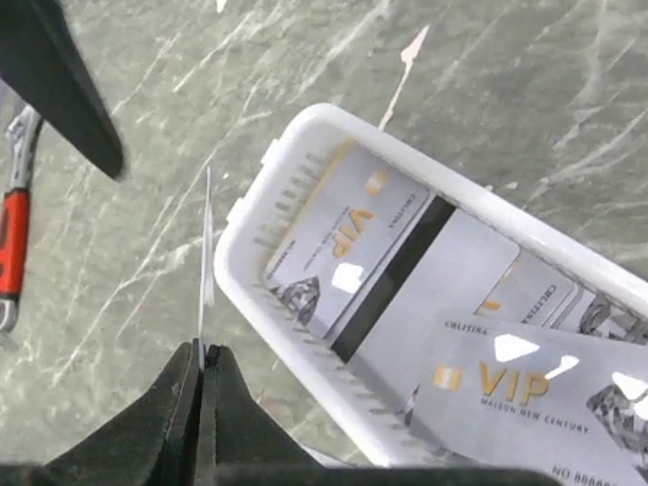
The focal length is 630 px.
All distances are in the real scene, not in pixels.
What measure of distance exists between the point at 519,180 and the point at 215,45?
0.25 metres

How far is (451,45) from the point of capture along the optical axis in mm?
326

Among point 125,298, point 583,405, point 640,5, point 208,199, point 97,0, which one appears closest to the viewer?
point 583,405

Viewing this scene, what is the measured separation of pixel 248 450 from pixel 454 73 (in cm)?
27.3

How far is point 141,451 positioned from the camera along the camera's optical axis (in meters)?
0.08

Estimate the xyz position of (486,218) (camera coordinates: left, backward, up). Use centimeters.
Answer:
(-6.0, -24.9, 0.9)

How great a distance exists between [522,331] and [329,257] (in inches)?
3.94

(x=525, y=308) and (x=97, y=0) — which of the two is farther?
(x=97, y=0)

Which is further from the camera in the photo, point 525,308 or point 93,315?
point 93,315

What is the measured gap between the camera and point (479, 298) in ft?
0.87

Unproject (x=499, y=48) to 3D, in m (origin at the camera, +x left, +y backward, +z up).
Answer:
(-0.079, -0.310, 0.089)

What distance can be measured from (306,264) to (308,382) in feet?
0.23

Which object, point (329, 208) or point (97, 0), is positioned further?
point (97, 0)

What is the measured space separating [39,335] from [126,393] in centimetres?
13.7

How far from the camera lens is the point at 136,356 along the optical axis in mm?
413

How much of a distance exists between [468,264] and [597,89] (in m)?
0.09

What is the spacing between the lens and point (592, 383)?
0.23 metres

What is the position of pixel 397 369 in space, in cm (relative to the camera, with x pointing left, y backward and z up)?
(-3.1, -27.6, -5.4)

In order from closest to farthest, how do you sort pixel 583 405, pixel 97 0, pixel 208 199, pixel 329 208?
pixel 583 405, pixel 329 208, pixel 208 199, pixel 97 0

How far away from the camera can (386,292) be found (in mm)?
291

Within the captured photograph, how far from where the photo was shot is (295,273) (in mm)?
324

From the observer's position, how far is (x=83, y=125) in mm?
193

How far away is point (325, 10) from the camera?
387 millimetres
